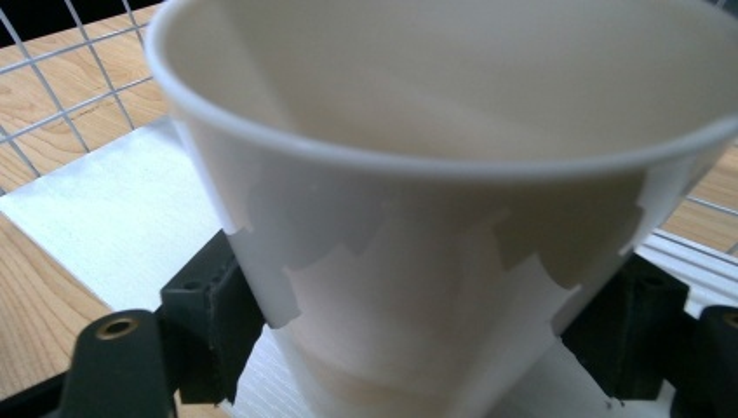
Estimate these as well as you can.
<question>the spot at pixel [254, 25] further from lens than the white shelf panel at [105, 216]
(Y/N)</question>
<answer>N.</answer>
<question>the spot at pixel [719, 270] further from lens than the spot at pixel [199, 326]
(Y/N)</question>
<answer>Y.</answer>
<question>the spot at pixel [84, 209] further from lens than the spot at pixel [251, 361]
(Y/N)</question>
<answer>Y.</answer>
